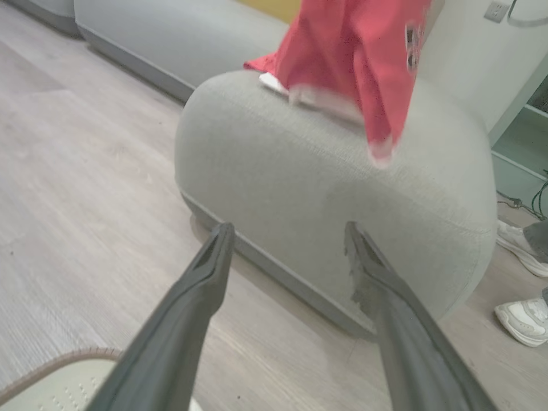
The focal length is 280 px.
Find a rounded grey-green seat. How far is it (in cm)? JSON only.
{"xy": [304, 165], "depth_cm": 42.8}
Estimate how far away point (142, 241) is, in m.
0.61
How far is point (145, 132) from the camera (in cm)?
94.3
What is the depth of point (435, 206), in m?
0.38
